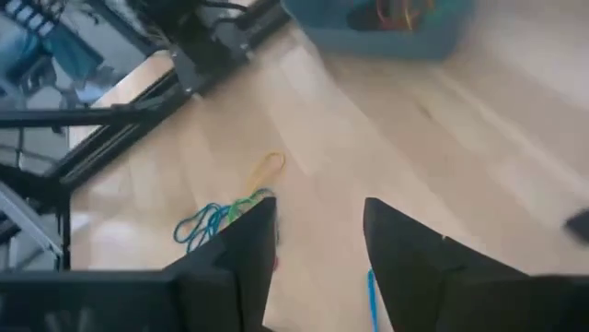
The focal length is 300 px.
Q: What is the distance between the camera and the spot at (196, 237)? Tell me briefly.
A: The spot at (196, 237) is at a depth of 36.6 cm.
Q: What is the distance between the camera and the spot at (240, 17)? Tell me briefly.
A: The spot at (240, 17) is at a depth of 47.5 cm.
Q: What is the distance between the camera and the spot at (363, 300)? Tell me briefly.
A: The spot at (363, 300) is at a depth of 26.3 cm.
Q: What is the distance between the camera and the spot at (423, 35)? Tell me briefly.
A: The spot at (423, 35) is at a depth of 28.7 cm.
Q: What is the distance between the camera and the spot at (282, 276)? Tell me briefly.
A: The spot at (282, 276) is at a depth of 30.2 cm.
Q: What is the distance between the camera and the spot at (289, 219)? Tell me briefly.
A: The spot at (289, 219) is at a depth of 32.5 cm.
